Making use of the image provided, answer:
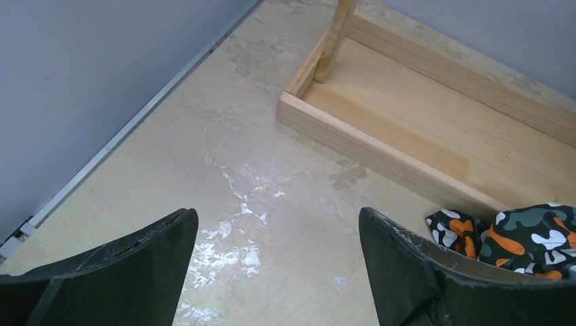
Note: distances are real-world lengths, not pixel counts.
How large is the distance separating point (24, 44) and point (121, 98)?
14.2 cm

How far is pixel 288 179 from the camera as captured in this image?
0.399 m

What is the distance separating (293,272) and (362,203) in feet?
0.429

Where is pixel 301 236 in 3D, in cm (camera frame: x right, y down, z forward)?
(1.1, 9.0, 37.0)

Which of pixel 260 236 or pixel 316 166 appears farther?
pixel 316 166

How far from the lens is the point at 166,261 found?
0.368 ft

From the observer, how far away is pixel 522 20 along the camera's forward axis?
0.501m

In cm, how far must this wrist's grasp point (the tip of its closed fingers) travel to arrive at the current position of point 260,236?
22.6

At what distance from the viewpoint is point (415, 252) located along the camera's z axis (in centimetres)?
8.7

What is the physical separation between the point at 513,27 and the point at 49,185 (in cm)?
77.3

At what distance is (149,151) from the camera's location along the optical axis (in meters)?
0.390

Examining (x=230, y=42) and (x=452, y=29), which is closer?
(x=230, y=42)

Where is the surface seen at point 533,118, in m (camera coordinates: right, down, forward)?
(0.403, -0.079, 0.482)

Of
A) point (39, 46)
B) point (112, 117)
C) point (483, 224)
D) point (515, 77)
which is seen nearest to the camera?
point (39, 46)

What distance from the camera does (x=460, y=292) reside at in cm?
6.1

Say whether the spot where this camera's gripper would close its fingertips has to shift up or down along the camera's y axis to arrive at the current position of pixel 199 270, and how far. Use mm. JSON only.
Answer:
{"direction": "down", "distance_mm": 97}

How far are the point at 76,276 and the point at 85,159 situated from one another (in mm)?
416

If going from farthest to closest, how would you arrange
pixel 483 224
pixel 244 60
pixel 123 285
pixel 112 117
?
pixel 244 60
pixel 112 117
pixel 483 224
pixel 123 285

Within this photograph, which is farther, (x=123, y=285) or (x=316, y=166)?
(x=316, y=166)

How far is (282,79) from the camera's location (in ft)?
1.543

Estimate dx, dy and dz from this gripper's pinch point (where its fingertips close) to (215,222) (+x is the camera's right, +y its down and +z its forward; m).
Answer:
(-0.088, 0.045, 0.215)

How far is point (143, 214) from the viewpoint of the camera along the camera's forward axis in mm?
355

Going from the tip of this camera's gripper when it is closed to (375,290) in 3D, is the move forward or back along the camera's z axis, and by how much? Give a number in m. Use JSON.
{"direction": "back", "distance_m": 0.027}

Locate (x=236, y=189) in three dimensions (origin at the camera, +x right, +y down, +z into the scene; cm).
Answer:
(-7.3, 3.1, 38.4)

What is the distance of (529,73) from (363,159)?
1.387 ft

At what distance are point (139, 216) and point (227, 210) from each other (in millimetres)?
105

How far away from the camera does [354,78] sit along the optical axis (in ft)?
1.596
